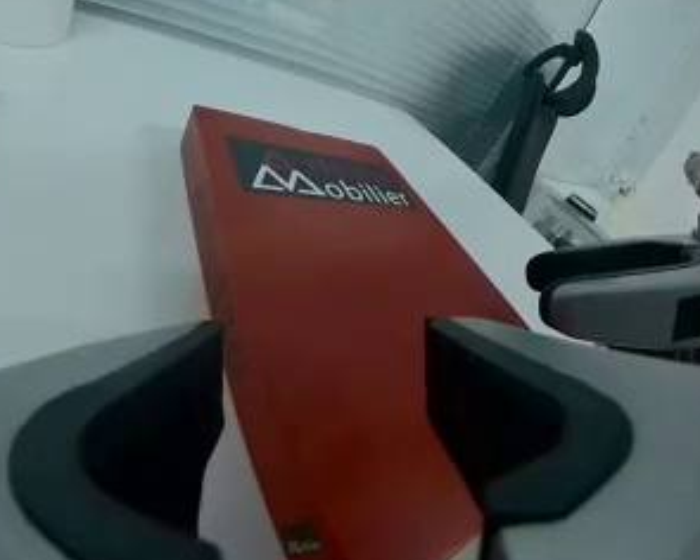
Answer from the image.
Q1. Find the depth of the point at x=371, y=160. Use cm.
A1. 27.2 centimetres.

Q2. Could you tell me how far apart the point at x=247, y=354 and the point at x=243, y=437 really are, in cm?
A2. 3.4 centimetres.

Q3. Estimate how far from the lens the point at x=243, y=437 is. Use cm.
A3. 13.3 centimetres.

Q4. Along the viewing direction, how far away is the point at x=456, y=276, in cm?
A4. 22.4 centimetres.

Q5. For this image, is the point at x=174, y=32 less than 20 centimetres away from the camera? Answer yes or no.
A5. No.

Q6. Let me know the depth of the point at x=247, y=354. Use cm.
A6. 12.4 centimetres.

